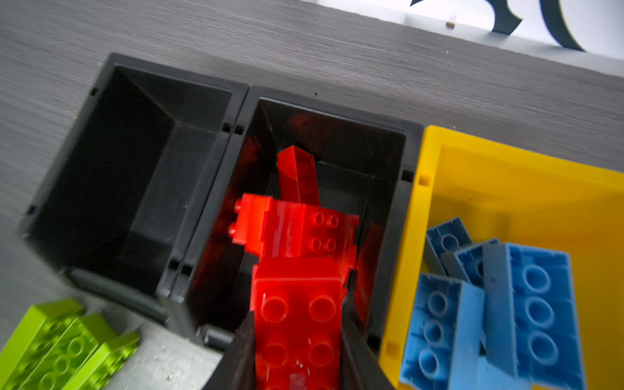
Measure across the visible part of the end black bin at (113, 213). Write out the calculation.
Physical size ≈ 18.0 cm
Opposite edges: (87, 290), (166, 66)
Size in the image = sqrt((166 - 87)^2 + (290 - 66)^2) = 238 px
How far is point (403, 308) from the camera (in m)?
0.113
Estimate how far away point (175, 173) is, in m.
0.229
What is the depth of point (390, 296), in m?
0.115
